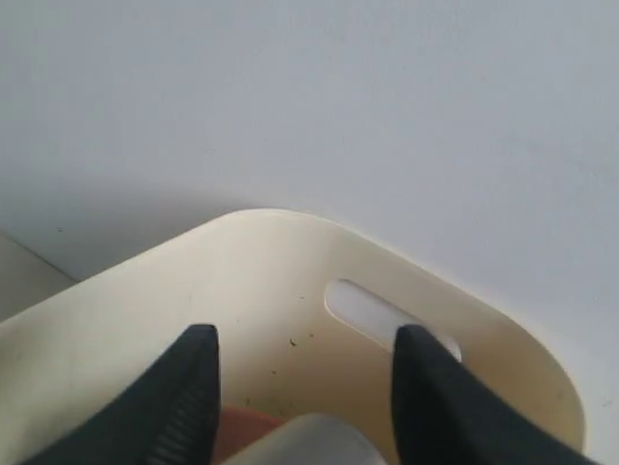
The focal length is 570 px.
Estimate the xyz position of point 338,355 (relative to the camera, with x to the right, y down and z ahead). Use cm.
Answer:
(1.6, 6.7, 31.5)

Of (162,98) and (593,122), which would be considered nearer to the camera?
(593,122)

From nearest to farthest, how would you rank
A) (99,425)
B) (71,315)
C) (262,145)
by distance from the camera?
(99,425) → (71,315) → (262,145)

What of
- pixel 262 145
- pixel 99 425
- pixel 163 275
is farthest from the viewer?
pixel 262 145

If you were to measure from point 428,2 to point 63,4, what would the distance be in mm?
213

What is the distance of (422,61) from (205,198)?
0.148m

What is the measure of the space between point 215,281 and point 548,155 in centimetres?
16.2

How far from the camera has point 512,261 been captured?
0.257m

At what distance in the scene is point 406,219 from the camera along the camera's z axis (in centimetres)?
27.3

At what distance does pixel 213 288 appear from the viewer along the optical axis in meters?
0.283

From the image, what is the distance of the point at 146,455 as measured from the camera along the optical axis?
7.2cm

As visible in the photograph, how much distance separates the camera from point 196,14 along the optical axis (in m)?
0.284

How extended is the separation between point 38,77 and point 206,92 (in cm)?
12.9

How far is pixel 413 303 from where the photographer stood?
282mm

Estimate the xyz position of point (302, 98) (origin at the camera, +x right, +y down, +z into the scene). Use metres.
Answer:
(-0.004, -0.066, 0.275)

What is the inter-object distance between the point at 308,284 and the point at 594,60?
169 millimetres

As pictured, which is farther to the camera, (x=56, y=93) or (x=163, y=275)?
(x=56, y=93)

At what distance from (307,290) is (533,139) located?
137 mm

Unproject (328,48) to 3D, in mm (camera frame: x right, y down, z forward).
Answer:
(9, -85, 259)

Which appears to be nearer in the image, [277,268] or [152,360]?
[152,360]

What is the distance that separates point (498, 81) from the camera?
0.231 metres

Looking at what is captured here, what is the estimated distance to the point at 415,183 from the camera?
26.4 centimetres

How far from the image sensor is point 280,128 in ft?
0.940
